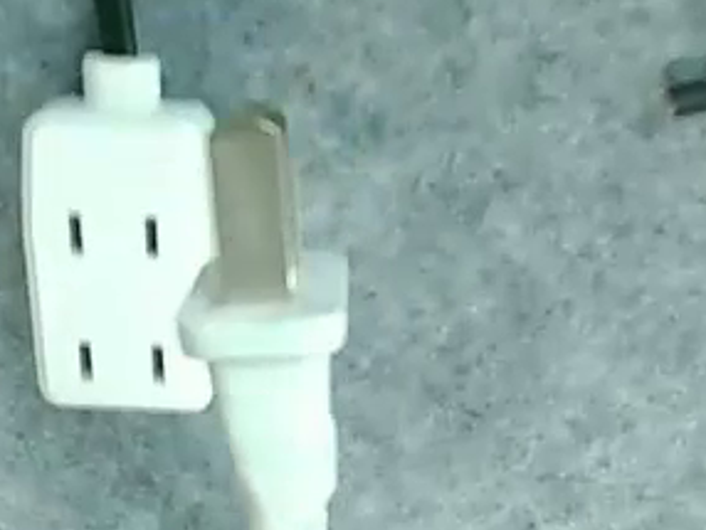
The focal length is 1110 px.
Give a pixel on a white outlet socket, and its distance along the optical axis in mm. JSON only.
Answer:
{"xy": [114, 260], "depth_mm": 176}

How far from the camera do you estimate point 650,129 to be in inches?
7.28

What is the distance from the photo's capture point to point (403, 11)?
0.589ft

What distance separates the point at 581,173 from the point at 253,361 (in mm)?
97

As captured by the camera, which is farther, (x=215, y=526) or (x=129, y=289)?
(x=215, y=526)

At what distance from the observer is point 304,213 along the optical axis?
19.2cm

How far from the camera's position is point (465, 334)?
19.9 cm

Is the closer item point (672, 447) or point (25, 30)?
point (25, 30)

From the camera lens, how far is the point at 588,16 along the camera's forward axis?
0.18 metres

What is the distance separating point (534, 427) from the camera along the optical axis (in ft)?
0.68

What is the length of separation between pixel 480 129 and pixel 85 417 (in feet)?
0.30

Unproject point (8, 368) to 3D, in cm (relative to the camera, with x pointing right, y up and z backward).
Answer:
(-6.3, -1.9, -20.5)

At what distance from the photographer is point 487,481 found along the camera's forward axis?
8.28 inches

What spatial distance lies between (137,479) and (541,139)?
0.10 meters

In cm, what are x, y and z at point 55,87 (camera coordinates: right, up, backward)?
(-4.8, 2.8, -18.6)

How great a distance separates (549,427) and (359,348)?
3.9 centimetres

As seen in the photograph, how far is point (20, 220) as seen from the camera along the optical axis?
0.638 ft

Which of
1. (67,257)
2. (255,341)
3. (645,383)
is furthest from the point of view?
(645,383)
